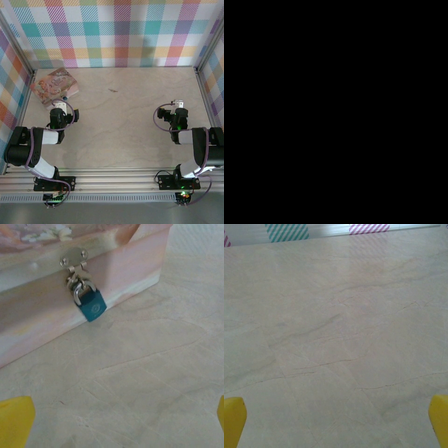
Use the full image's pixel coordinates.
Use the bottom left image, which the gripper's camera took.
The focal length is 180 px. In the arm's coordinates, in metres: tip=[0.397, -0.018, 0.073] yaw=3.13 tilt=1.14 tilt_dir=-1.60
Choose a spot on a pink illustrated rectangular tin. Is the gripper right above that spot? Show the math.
Pink illustrated rectangular tin: at (19, 322)
Going straight down, the gripper lands at: (122, 431)
Gap right in the picture ≈ -0.083 m
Gap up in the picture ≈ 0.069 m
Picture right, in the arm's axes = (cos(yaw), sin(yaw)) = (cos(3.13), sin(3.13)) = (-1.000, 0.012)
Picture up, in the arm's axes = (-sin(yaw), cos(yaw)) = (-0.012, -1.000)
Move = gap right × picture right + gap up × picture up = -0.083 × (-1.000, 0.012) + 0.069 × (-0.012, -1.000) = (0.082, -0.070) m
New position = tip + move = (0.397, -0.018) + (0.082, -0.070) = (0.479, -0.088) m
Distance to move = √(0.082² + (-0.070)²) = 0.108 m
Lined up (within 0.02 m)? 0.108 ≥ 0.02, so no
